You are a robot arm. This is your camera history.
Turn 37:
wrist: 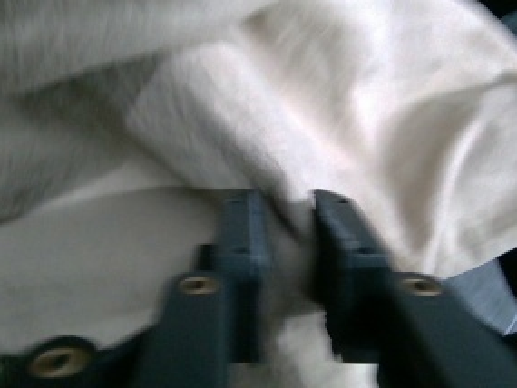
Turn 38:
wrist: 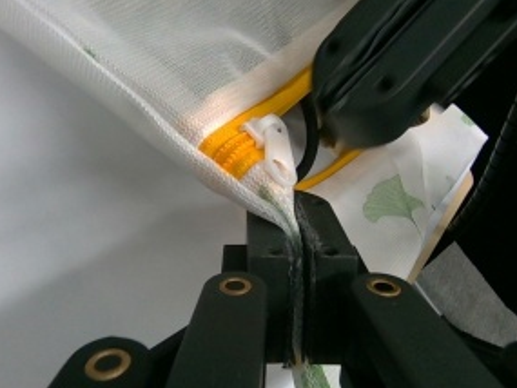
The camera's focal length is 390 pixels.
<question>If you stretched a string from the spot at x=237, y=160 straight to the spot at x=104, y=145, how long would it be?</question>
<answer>approx 2.9 inches</answer>
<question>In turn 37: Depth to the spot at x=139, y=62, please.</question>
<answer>Estimated at 3.8 inches.</answer>
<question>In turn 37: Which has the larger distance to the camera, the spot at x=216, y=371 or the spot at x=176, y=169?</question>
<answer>The spot at x=176, y=169 is more distant.</answer>
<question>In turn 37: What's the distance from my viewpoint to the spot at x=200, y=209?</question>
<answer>Estimated at 4.5 inches.</answer>
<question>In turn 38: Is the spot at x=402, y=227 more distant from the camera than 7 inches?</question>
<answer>yes</answer>
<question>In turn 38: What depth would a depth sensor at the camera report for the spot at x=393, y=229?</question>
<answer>I'd estimate 9.2 inches.</answer>
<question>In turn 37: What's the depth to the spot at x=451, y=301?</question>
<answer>It's roughly 2.6 inches from the lens.</answer>
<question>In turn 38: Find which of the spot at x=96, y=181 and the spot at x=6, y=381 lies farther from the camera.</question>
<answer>I'd go with the spot at x=96, y=181.</answer>
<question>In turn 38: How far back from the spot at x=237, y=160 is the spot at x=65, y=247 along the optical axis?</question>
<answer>About 0.8 inches.</answer>
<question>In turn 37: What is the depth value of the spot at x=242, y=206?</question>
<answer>I'd estimate 3.7 inches.</answer>
